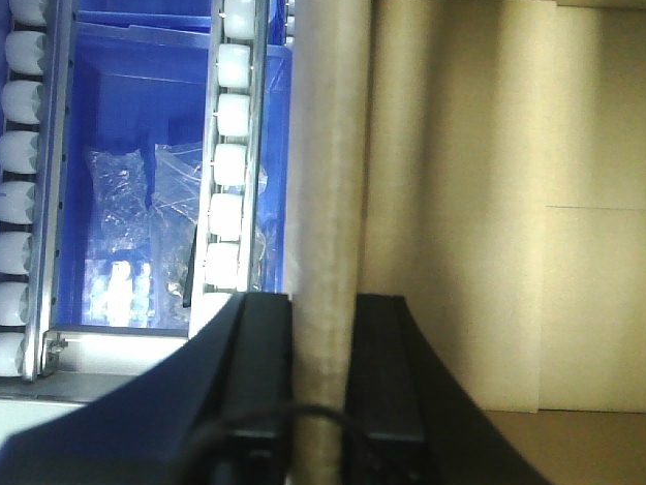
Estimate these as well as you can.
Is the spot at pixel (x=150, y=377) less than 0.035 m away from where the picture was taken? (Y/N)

N

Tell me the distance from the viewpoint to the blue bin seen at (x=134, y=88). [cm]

77.6 cm

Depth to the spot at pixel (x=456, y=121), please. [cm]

32.4 cm

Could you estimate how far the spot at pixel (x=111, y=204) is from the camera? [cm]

74.3 cm

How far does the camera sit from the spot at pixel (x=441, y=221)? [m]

0.323 m

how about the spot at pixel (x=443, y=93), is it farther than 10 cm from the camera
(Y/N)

Y

